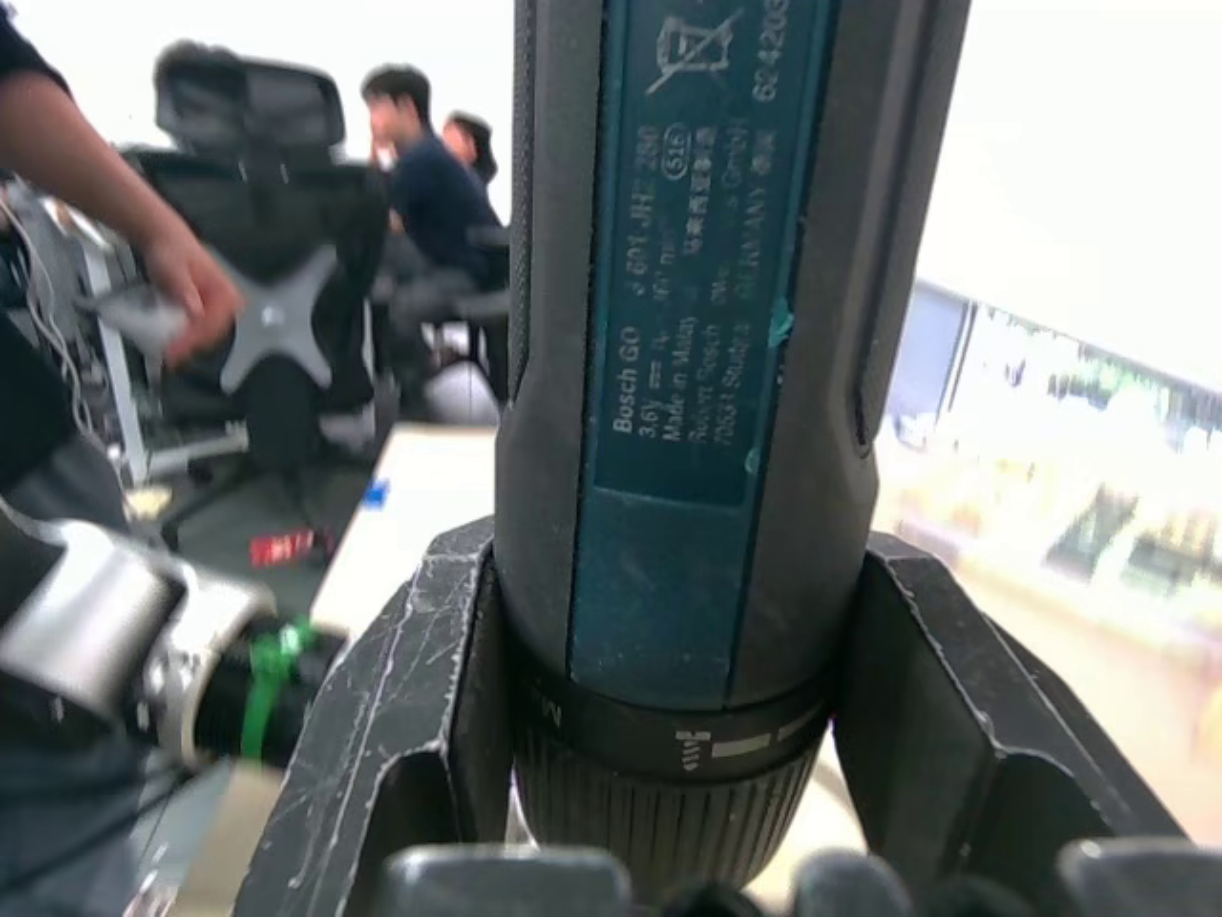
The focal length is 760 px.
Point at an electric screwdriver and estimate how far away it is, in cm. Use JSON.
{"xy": [722, 157], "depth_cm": 5.6}
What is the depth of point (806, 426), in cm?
6.1
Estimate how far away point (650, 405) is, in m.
0.06
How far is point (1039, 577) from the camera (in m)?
0.50
